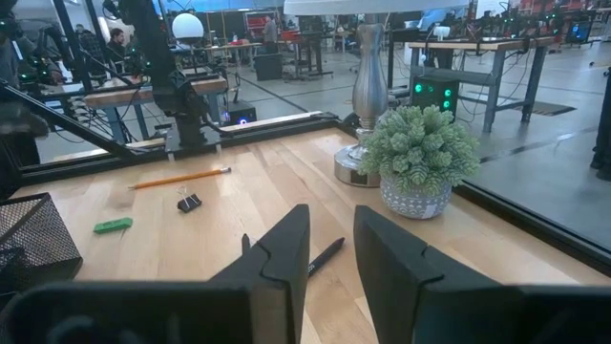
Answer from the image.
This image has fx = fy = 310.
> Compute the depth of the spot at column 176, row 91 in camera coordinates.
65 centimetres.
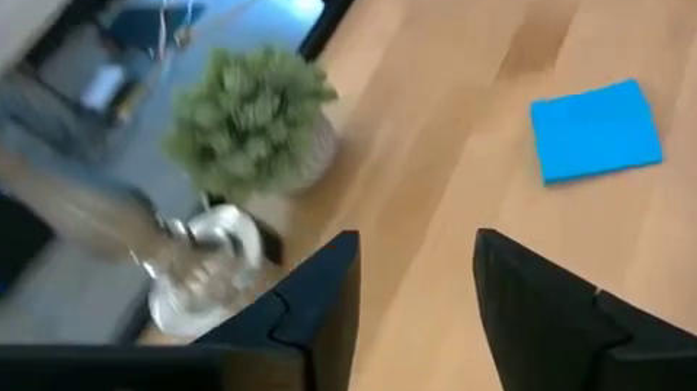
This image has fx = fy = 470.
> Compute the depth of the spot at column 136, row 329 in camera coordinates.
48 centimetres.
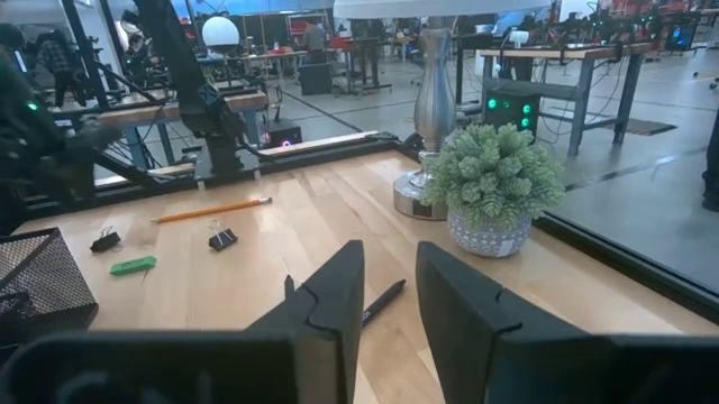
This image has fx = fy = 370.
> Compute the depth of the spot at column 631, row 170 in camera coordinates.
278 centimetres.
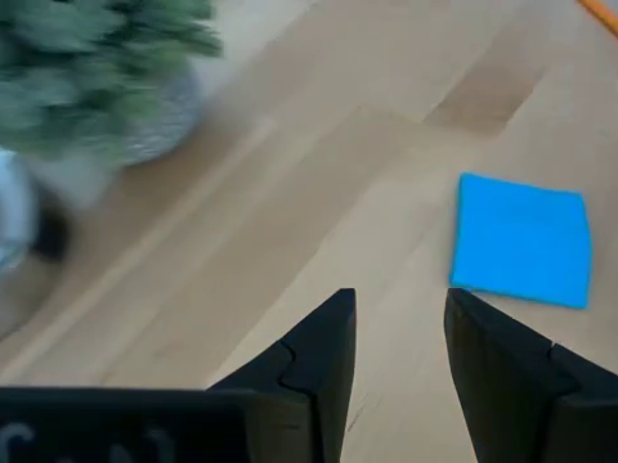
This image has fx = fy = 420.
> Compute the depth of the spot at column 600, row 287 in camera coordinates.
22 centimetres.
